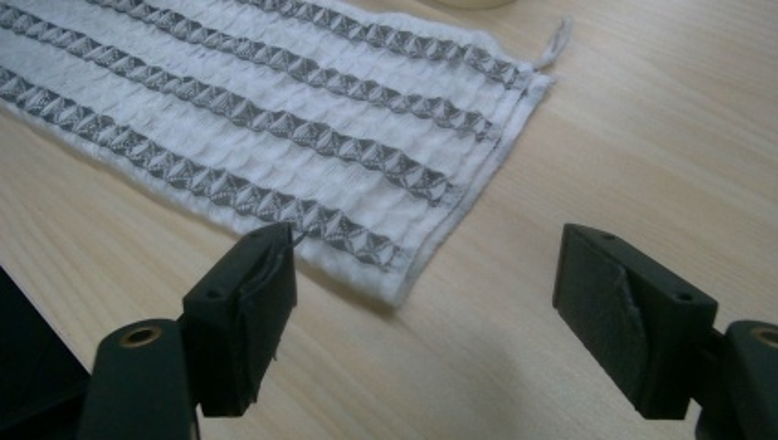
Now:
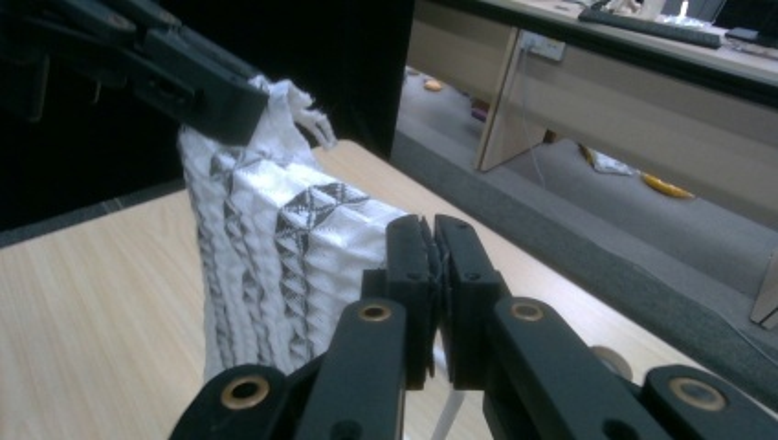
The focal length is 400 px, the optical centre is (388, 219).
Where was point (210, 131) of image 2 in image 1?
moved
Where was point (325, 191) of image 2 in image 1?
moved
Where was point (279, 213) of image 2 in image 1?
moved
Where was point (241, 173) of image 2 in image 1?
moved
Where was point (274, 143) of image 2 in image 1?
moved
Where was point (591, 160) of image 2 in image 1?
out of view
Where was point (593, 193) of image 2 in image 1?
out of view
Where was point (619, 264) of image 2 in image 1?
out of view
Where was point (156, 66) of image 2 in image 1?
moved
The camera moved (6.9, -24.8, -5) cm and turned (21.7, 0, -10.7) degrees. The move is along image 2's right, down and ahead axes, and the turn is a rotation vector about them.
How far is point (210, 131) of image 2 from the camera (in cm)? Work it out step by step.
Match in image 1: it moved, so can't triangulate
Depth by eye ≈ 14.0 cm
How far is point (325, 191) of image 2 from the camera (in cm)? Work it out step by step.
Match in image 1: it moved, so can't triangulate
Depth by eye ≈ 12.8 cm
